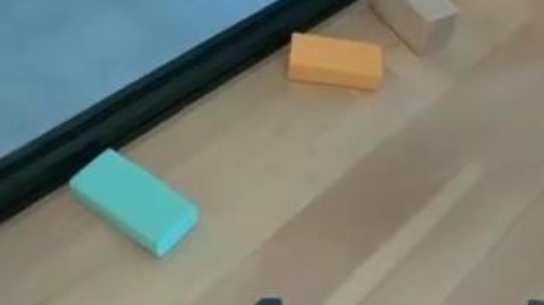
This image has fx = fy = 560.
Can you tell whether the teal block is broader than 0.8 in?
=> Yes
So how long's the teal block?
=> 2.5 in
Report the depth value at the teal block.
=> 11.5 in
